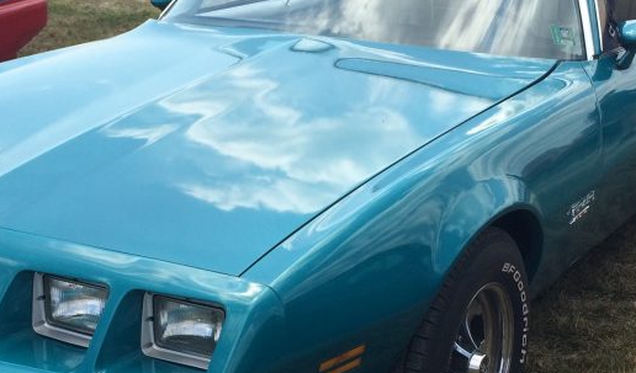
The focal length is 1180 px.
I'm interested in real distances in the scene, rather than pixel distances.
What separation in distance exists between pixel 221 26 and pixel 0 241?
172cm

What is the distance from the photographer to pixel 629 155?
378 centimetres

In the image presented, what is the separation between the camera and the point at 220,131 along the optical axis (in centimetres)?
297

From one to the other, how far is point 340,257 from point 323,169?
1.17 feet

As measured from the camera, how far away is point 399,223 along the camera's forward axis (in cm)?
262

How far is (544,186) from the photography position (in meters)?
3.19

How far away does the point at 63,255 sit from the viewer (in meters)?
2.40

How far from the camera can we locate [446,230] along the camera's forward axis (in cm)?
274

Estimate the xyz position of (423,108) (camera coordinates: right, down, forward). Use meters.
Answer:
(0.27, -0.20, 3.14)

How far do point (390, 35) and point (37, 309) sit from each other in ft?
5.58

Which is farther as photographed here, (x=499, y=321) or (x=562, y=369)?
(x=562, y=369)

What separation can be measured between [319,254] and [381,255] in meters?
0.19

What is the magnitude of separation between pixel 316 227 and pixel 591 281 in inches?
85.3

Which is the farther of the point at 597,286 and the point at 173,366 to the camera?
the point at 597,286

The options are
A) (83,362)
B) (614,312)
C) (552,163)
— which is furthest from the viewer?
(614,312)

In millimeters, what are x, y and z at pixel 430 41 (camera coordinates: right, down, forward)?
(343, -446, 3687)

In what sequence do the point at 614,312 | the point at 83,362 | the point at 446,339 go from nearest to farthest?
the point at 83,362 → the point at 446,339 → the point at 614,312

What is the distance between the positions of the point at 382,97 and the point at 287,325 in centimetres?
105

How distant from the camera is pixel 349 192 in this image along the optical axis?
8.65 ft

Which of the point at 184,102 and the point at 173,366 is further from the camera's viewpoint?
the point at 184,102

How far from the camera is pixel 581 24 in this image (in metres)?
3.76

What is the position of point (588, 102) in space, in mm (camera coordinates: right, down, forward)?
(777, -241, 3513)

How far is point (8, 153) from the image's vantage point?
2844 millimetres
